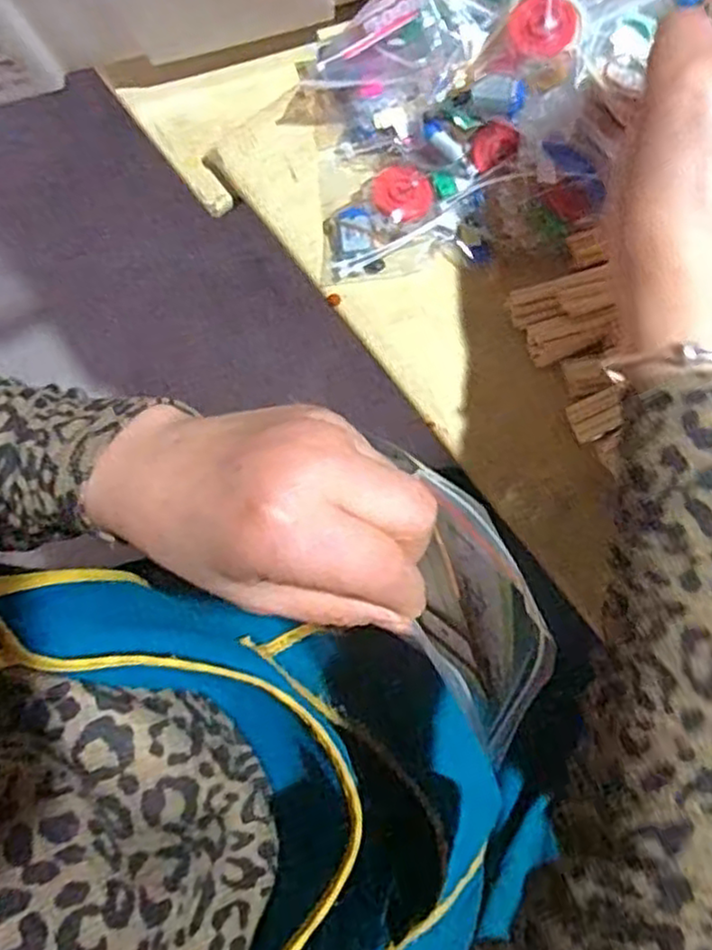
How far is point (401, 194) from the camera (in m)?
0.395
